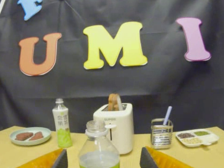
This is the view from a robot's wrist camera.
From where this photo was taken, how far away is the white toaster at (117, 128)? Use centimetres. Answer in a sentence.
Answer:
Seen from the camera, the white toaster at (117, 128) lies at a depth of 43.8 centimetres.
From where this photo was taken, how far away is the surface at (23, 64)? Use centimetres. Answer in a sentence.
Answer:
Seen from the camera, the surface at (23, 64) lies at a depth of 80.1 centimetres.
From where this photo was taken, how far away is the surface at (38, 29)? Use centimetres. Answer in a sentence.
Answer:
Seen from the camera, the surface at (38, 29) lies at a depth of 80.4 centimetres.
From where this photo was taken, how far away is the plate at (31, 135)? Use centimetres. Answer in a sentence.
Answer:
Seen from the camera, the plate at (31, 135) lies at a depth of 57.3 centimetres.
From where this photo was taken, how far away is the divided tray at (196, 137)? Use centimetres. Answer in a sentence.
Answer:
Seen from the camera, the divided tray at (196, 137) lies at a depth of 45.9 centimetres.
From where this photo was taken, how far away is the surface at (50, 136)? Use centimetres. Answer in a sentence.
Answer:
Seen from the camera, the surface at (50, 136) lies at a depth of 61.9 centimetres.
